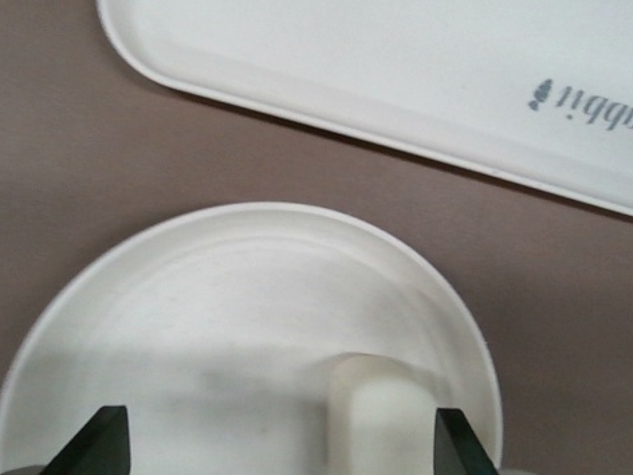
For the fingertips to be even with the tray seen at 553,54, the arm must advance 86 mm.
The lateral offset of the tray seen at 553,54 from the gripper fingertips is 120 mm right.
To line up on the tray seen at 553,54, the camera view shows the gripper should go up.
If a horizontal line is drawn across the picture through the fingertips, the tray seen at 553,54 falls above it.
